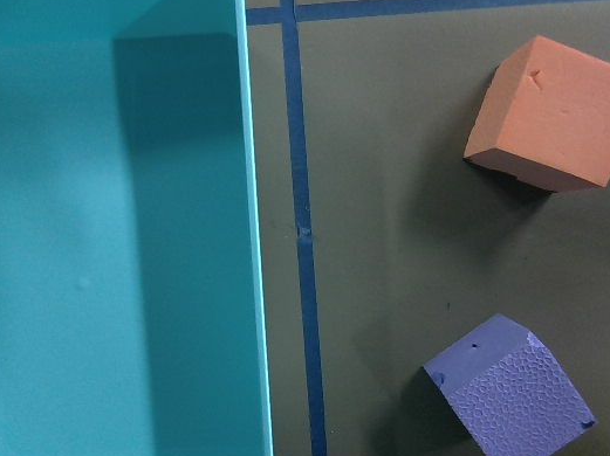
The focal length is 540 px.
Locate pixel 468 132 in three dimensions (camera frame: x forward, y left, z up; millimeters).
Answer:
(343, -102, 59)

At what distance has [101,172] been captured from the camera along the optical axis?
0.340m

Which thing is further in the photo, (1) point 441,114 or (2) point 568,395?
(1) point 441,114

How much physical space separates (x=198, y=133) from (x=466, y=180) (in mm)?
170

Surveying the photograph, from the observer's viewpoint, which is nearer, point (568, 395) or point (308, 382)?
point (568, 395)

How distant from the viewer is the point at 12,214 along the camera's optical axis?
341 millimetres

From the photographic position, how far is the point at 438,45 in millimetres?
340

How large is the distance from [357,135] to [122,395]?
0.225 meters

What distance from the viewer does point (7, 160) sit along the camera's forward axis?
1.112ft

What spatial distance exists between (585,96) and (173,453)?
1.057 feet

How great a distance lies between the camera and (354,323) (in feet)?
1.142

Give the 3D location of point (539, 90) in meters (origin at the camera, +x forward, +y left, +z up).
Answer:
(0.286, -0.121, 0.071)

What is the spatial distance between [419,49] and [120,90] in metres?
0.186

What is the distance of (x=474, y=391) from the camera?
0.294 metres

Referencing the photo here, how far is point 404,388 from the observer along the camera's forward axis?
0.351 metres

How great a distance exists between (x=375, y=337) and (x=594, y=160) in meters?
0.161

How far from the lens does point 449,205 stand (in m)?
0.345

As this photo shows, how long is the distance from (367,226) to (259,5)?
0.151 metres

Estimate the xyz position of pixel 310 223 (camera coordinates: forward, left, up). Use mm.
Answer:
(345, -4, 3)

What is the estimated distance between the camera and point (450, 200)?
0.345m
